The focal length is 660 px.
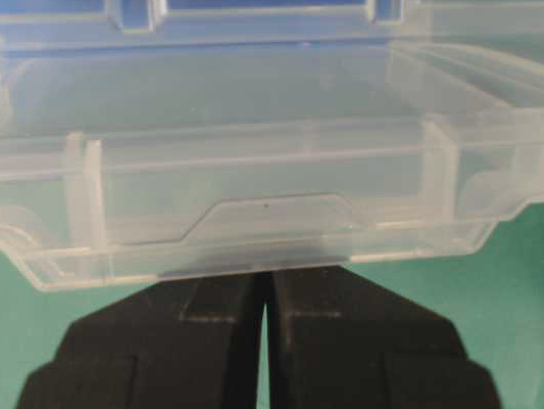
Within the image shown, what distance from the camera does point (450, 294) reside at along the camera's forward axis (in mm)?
321

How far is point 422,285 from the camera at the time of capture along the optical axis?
1.043ft

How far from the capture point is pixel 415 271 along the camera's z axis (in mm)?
316

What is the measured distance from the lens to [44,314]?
29.5cm

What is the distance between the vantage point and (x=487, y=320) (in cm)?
32.9

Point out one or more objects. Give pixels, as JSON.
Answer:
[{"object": "lid", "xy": [261, 180]}]

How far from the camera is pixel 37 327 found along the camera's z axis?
297mm
